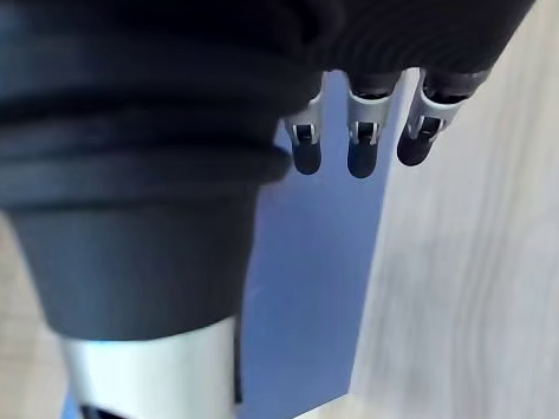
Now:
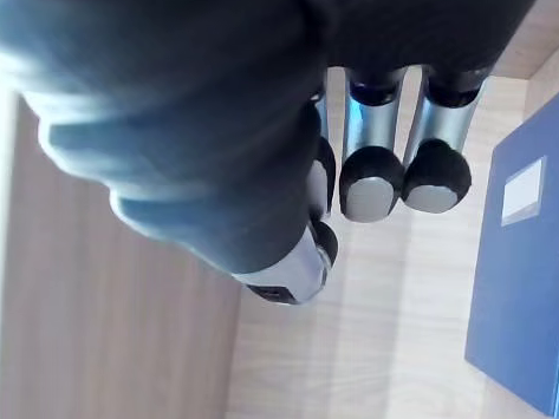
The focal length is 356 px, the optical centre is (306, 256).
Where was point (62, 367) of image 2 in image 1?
out of view
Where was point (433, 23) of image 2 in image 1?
on the gripper
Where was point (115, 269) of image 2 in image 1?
out of view
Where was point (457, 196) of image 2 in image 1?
moved
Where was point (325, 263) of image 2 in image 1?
moved
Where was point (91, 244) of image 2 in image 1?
out of view
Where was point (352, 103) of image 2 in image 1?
moved
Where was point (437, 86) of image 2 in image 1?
on the gripper
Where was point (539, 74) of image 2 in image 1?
hidden
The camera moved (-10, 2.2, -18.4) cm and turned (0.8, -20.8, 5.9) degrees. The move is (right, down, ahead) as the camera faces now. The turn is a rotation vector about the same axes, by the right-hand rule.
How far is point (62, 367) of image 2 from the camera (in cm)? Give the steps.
In image 1: out of view, so can't triangulate
Depth by eye ~ 20.5 cm
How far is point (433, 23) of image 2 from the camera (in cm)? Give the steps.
In image 1: it moves with the camera, so can't triangulate
Depth by eye ~ 6.1 cm
